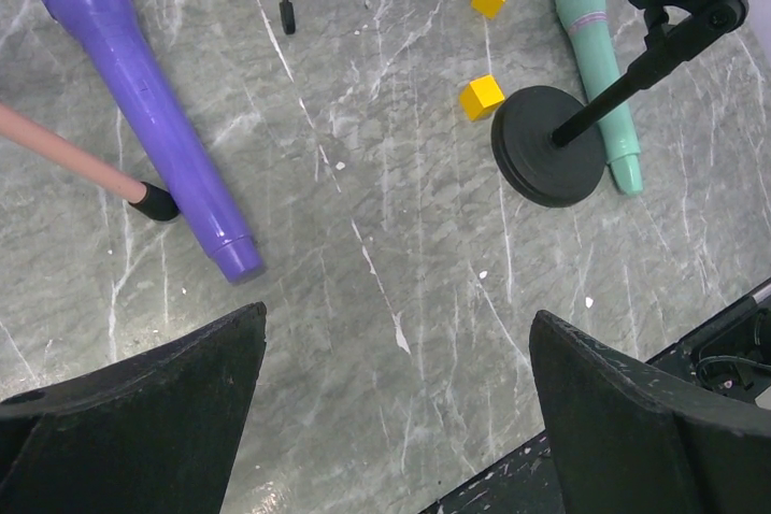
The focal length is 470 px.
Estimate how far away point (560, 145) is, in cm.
40.9
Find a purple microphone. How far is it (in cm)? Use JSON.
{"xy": [99, 22], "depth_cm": 28.2}
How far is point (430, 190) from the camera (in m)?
0.38
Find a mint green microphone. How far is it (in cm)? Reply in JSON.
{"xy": [589, 45], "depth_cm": 43.8}
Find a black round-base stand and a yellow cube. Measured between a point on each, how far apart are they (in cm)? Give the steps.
Black round-base stand: at (555, 172), depth: about 40.6 cm
Yellow cube: at (482, 97), depth: about 38.6 cm
Difference across the image: about 8.9 cm
Depth difference = 40.6 - 38.6 = 2.0 cm
Straight-line distance = sqrt(difference across the image^2 + depth difference^2) = sqrt(8.9^2 + 2.0^2) = 9.1 cm
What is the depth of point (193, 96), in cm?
32.9
